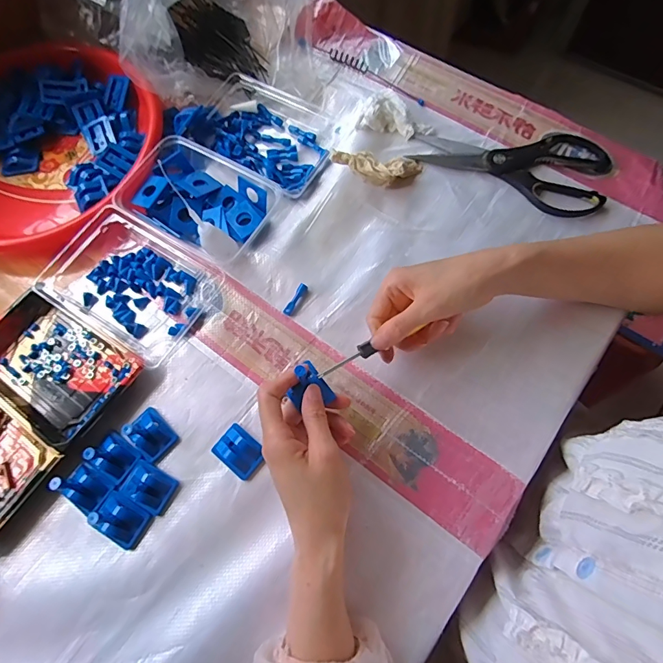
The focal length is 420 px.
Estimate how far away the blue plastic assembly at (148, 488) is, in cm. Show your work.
Edges: (128, 474), (171, 502)
Actual size ≈ 4.7 cm
Size in pixels = √((171 - 128)² + (502 - 474)²) = 51 px
Distance = focal length × actual size / size in pixels = 420 × 4.7 / 51 = 38.7 cm
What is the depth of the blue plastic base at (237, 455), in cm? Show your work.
Edges: (222, 435), (258, 469)
Actual size ≈ 4.6 cm
Size in pixels = √((258 - 222)² + (469 - 435)²) = 50 px
Distance = focal length × actual size / size in pixels = 420 × 4.6 / 50 = 38.6 cm
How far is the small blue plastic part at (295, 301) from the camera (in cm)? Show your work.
Edges: (306, 285), (286, 315)
Actual size ≈ 3.8 cm
Size in pixels = √((306 - 286)² + (315 - 285)²) = 36 px
Distance = focal length × actual size / size in pixels = 420 × 3.8 / 36 = 44.3 cm
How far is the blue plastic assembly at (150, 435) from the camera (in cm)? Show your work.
Edges: (135, 418), (168, 453)
Actual size ≈ 4.4 cm
Size in pixels = √((168 - 135)² + (453 - 418)²) = 48 px
Distance = focal length × actual size / size in pixels = 420 × 4.4 / 48 = 38.5 cm
